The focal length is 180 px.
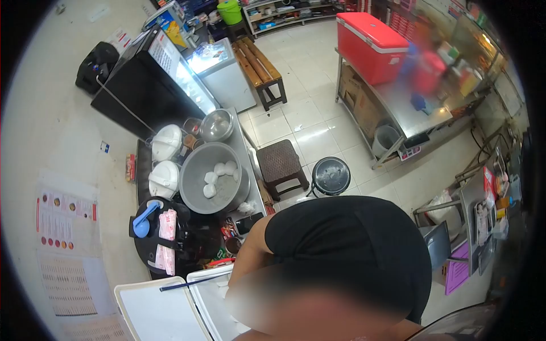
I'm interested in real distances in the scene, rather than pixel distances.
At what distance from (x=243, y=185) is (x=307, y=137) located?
1.121 m

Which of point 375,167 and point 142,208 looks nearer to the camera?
point 142,208

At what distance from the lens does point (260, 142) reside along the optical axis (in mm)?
1852

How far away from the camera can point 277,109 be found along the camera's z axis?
1947 mm

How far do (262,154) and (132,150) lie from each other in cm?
96.9

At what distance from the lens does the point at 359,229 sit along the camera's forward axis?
0.504 ft

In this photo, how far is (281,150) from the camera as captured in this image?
1.270 m

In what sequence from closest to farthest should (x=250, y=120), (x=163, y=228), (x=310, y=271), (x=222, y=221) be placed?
(x=310, y=271) < (x=163, y=228) < (x=222, y=221) < (x=250, y=120)

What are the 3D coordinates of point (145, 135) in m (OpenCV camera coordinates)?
(-1.893, -0.567, 2.228)

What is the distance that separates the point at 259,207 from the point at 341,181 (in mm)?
602

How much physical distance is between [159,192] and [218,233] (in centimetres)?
41.0

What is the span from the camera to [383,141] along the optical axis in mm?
1409

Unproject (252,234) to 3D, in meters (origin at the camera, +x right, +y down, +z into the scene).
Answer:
(-0.033, 0.152, 0.410)

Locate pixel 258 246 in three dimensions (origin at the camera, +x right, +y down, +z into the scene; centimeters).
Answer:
(-2.0, 17.6, 38.7)

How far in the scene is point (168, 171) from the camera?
86.1 cm

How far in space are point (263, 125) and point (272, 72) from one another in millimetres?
599

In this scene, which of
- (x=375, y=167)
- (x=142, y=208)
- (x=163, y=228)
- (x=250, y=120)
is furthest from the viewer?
(x=250, y=120)

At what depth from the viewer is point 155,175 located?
2.825 ft

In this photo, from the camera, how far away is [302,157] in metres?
1.717

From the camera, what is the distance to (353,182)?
4.944ft

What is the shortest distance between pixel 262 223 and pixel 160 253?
498 millimetres

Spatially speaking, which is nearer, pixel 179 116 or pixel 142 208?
pixel 142 208
